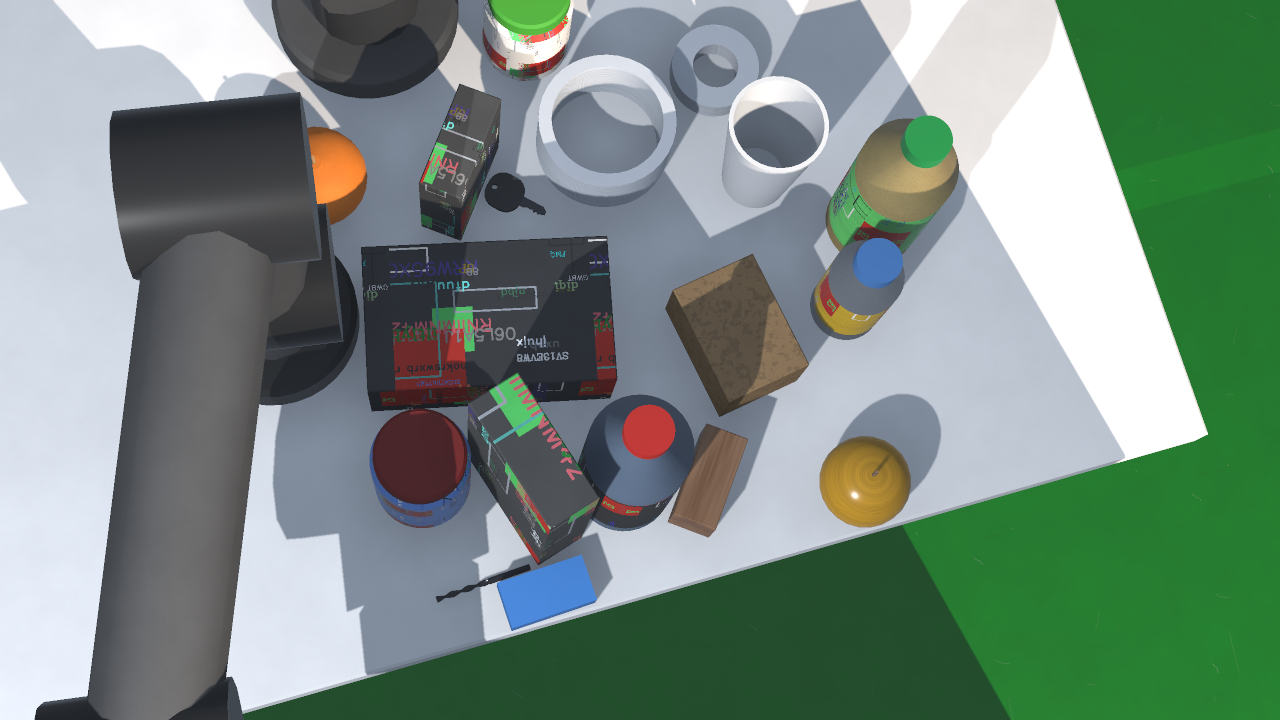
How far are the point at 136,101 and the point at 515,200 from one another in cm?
26.9

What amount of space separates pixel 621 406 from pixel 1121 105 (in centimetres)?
108.0

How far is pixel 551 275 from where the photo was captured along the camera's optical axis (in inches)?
50.81

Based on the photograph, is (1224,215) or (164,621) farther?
(1224,215)

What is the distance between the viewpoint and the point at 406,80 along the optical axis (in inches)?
53.35

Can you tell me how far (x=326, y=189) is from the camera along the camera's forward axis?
1298mm

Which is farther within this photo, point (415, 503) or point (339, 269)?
point (339, 269)

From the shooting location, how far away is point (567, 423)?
133.6cm

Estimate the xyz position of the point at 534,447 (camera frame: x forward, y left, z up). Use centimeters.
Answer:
(115.0, 6.1, -5.1)

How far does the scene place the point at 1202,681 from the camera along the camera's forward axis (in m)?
1.962

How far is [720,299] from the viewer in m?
1.309

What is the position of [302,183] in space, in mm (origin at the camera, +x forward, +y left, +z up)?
(986, 168, 88)

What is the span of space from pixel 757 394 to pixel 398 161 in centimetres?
29.6

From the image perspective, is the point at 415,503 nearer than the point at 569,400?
Yes

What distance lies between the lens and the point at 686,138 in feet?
4.554

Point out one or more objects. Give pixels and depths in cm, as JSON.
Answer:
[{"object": "block", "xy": [708, 481], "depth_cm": 129.5}]

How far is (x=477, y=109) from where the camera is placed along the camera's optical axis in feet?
4.186

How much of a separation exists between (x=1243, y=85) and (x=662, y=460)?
1.185 m
